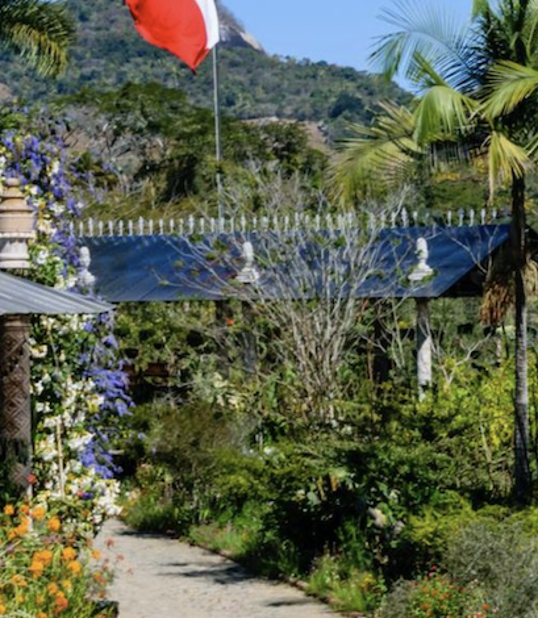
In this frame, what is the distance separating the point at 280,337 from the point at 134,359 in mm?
4730

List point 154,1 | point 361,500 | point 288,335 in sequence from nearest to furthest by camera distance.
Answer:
point 361,500 < point 288,335 < point 154,1

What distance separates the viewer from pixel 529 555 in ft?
56.4

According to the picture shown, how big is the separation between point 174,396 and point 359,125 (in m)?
9.51

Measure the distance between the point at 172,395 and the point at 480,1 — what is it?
466 inches

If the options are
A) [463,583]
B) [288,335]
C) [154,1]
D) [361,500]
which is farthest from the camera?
[154,1]

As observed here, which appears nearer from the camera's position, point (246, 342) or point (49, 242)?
point (49, 242)

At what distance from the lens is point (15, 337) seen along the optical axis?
16.0m

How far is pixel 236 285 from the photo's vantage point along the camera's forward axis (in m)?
28.6

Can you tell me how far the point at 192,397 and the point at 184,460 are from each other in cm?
229

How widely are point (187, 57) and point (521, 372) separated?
15520 millimetres

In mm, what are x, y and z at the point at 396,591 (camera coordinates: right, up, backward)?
(1289, -2852, -19488)

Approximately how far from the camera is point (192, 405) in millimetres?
29319

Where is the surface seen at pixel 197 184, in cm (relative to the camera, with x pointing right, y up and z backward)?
(-205, 359, -5542)

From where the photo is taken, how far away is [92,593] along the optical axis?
1582 cm

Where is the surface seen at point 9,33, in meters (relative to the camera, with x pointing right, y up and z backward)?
(-4.38, 4.66, -32.42)

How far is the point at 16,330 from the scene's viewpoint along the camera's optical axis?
52.4 ft

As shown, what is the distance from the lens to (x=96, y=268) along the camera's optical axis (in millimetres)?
33968

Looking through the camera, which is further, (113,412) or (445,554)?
(113,412)

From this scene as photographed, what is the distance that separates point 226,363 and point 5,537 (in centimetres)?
1671

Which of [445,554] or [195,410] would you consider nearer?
[445,554]

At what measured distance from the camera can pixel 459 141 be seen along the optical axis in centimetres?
2195

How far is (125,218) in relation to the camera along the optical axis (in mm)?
46516
